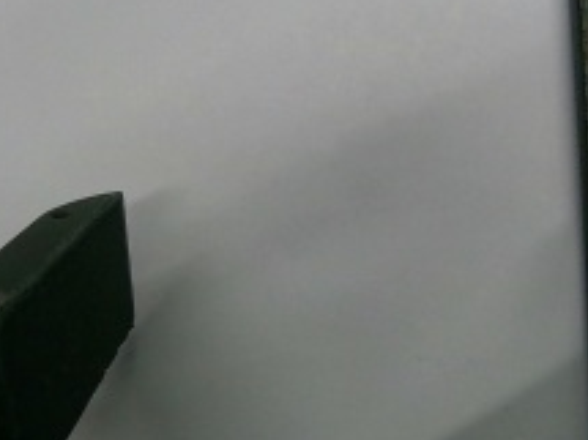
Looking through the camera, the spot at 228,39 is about 5.2 inches away.
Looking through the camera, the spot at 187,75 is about 5.1 inches away.
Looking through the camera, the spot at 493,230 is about 4.7 inches away.
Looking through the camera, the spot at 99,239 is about 3.3 inches away.
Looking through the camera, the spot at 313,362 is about 4.7 inches away.
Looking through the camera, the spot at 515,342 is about 4.6 inches away.
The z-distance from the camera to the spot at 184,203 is 5.0 inches.
